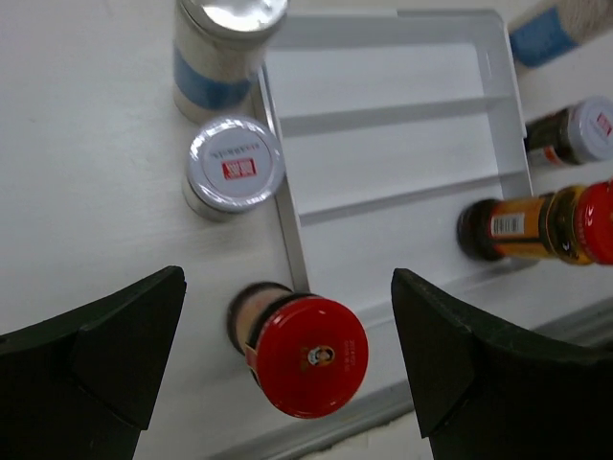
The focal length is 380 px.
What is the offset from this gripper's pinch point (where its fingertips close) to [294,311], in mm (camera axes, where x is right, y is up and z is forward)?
(3, -25, 54)

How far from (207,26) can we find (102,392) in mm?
170

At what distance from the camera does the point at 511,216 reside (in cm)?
34.1

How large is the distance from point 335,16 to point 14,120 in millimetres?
274

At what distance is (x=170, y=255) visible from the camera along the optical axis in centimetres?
31.0

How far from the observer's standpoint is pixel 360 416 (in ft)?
1.186

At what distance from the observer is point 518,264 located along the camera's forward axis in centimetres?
43.2

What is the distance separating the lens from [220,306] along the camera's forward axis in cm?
32.2

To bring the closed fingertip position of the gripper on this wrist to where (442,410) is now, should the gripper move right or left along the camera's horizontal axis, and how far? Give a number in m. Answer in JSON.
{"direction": "right", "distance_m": 0.042}

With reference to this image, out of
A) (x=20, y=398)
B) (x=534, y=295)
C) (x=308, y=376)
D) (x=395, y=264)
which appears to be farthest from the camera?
(x=534, y=295)

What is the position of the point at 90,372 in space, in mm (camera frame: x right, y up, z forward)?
(-48, -32, 85)

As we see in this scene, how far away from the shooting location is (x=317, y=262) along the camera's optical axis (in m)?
0.347

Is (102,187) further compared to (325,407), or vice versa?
(102,187)

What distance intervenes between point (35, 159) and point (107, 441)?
265 mm

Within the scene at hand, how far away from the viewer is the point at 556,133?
0.359 m

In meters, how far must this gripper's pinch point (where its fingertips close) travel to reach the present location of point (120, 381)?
0.070

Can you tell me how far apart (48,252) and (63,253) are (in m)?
0.010

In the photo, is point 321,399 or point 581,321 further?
point 581,321

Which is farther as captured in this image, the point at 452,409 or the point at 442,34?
the point at 442,34

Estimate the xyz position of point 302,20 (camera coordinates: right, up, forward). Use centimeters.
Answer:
(0.3, 18.5, 32.4)

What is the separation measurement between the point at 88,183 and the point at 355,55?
0.270m

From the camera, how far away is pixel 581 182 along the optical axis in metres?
0.473

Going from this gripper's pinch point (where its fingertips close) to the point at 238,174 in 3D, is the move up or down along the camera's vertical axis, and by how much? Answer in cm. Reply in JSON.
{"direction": "up", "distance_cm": 5.4}

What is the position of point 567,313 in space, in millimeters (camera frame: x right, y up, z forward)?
(329, -98, 456)

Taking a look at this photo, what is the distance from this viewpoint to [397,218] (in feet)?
1.236

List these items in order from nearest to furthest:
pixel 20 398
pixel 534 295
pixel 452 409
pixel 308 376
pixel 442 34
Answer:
pixel 20 398 → pixel 452 409 → pixel 308 376 → pixel 442 34 → pixel 534 295

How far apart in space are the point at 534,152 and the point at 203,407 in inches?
15.88
